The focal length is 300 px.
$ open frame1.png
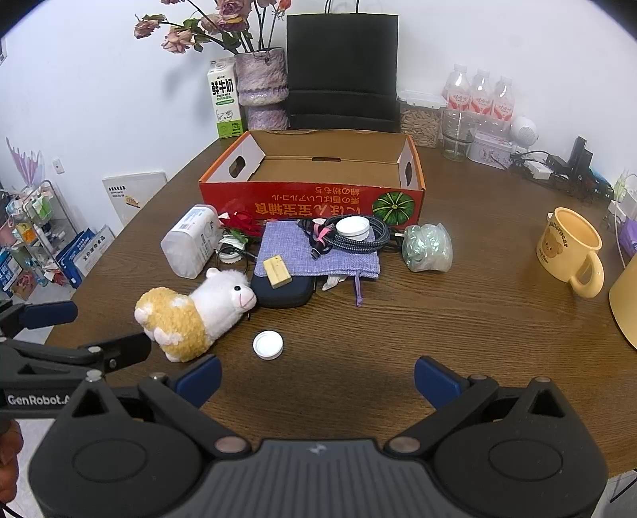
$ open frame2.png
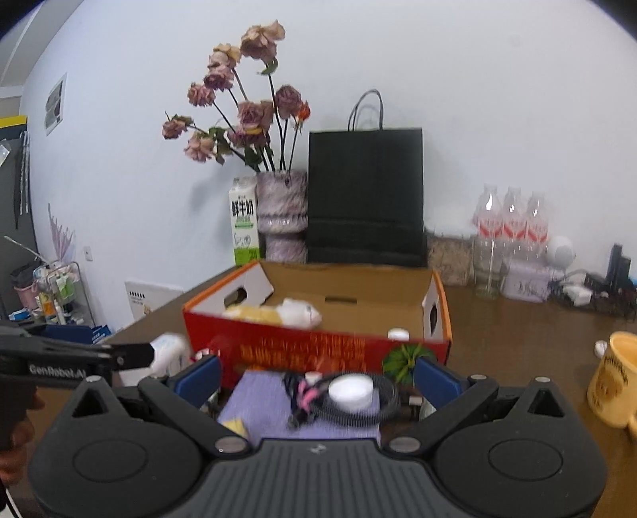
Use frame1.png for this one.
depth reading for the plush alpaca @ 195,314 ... 27.0 centimetres.
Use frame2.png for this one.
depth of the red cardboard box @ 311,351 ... 32.1 centimetres.
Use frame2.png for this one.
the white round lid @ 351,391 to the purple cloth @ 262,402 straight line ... 8.4 centimetres.
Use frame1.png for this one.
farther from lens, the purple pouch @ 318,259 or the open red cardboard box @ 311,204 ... The open red cardboard box.
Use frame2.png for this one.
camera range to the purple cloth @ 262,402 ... 25.9 centimetres.
